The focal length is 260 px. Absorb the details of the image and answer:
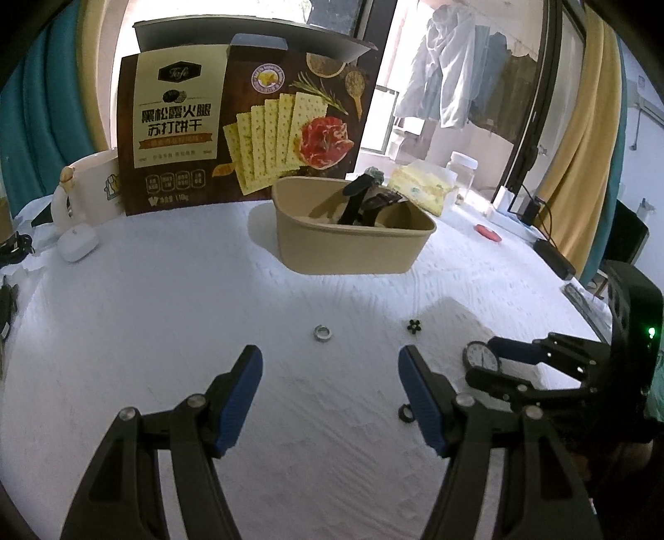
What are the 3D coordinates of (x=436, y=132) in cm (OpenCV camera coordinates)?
(99.6, -139.4, 189.8)

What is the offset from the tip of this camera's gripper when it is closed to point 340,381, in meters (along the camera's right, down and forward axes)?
(0.008, 0.029, 0.028)

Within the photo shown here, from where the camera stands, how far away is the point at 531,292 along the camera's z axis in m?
0.297

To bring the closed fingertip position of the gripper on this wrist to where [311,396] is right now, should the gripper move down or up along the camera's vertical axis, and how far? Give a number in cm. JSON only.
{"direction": "down", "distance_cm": 3.4}

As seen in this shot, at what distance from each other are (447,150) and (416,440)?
260.8 cm

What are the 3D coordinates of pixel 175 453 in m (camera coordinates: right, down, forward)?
(-0.041, 0.046, 0.048)

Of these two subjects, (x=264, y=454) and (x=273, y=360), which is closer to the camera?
(x=264, y=454)

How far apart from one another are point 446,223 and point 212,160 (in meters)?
0.379

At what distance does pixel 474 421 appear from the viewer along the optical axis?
61 mm

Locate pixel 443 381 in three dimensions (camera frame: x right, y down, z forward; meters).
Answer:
(0.044, 0.037, 0.084)

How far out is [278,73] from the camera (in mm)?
220

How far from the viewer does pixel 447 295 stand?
251mm

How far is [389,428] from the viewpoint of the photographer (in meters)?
0.138

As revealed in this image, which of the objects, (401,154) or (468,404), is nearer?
(468,404)

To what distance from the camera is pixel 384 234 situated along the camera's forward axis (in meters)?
0.217

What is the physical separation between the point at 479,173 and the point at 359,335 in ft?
7.852

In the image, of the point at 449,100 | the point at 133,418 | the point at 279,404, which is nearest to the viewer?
the point at 133,418

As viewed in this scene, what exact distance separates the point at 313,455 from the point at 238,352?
82 mm

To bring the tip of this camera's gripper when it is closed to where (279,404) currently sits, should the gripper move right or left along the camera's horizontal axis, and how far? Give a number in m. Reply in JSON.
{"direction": "left", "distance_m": 0.029}

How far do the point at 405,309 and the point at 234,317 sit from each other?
14.6cm

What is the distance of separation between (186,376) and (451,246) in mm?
359

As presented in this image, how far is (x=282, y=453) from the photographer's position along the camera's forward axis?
115 millimetres

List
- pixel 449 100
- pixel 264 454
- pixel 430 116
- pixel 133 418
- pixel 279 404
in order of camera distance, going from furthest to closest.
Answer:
1. pixel 430 116
2. pixel 449 100
3. pixel 279 404
4. pixel 264 454
5. pixel 133 418

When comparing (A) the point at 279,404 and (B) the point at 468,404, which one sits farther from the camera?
(A) the point at 279,404

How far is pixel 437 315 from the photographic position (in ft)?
0.739

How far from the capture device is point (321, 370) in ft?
0.533

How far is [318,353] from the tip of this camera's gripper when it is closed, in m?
0.044
